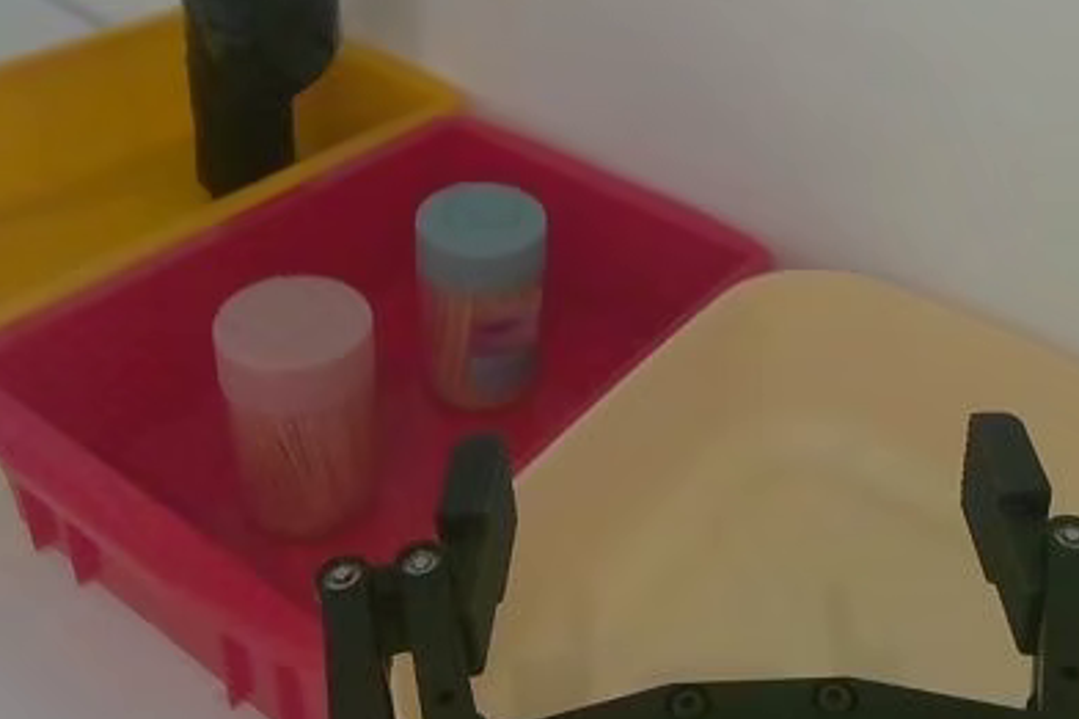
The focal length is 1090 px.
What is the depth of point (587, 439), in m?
0.338
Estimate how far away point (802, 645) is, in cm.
36.4
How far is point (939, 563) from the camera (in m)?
0.398
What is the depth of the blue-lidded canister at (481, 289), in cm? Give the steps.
Actual size ≈ 8.8 cm
Opposite edges: (481, 183), (481, 406)
Apparent size = 406 - 183 = 223 px
Distance from the camera = focal length * actual size / apparent size = 1090 * 8.8 / 223 = 43.0 cm
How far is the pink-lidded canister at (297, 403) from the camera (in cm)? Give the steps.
Actual size ≈ 8.8 cm
Opposite edges: (290, 276), (306, 534)
Apparent size = sqrt((306 - 290)^2 + (534 - 276)^2) = 258 px
Distance from the camera = focal length * actual size / apparent size = 1090 * 8.8 / 258 = 37.2 cm
